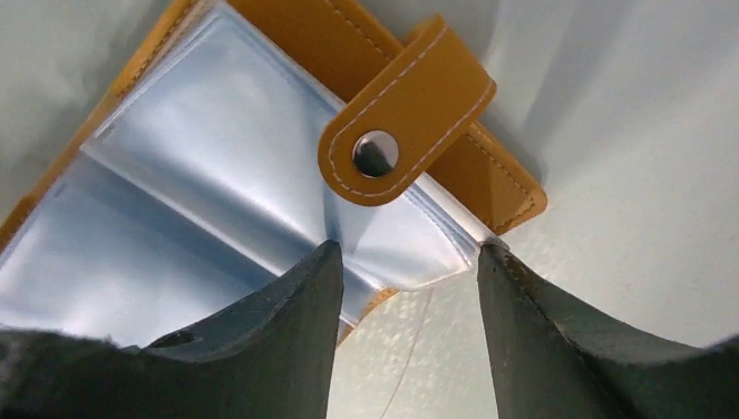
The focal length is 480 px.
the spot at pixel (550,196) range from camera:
14 centimeters
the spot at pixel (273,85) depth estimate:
11 centimeters
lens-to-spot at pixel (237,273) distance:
15 centimeters
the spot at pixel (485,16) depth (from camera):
11 centimeters
